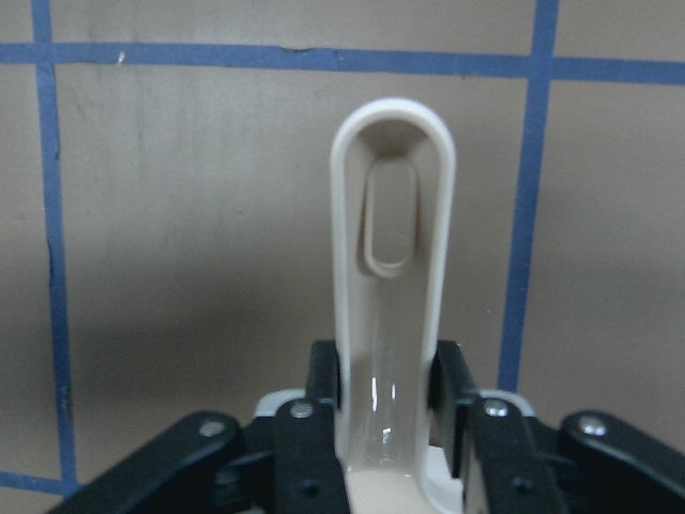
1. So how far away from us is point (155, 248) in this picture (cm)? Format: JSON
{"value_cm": 25.0}
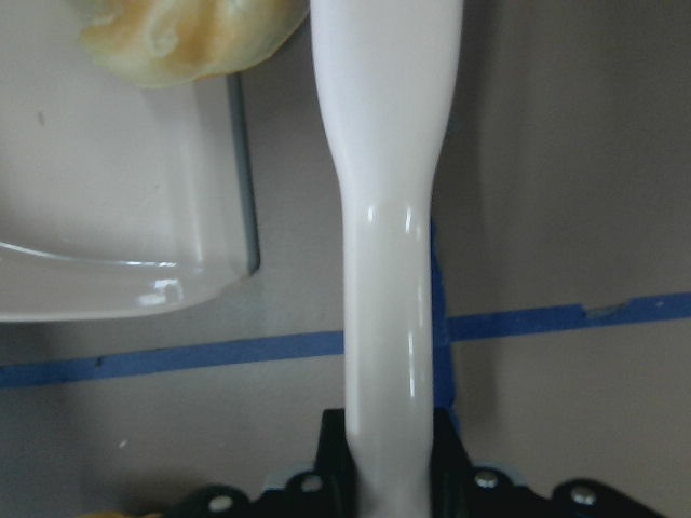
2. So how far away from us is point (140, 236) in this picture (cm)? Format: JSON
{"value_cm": 19.5}
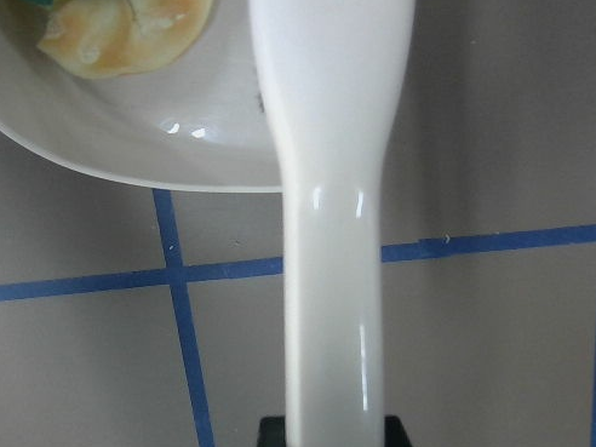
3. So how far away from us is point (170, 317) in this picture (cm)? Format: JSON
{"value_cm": 32.6}
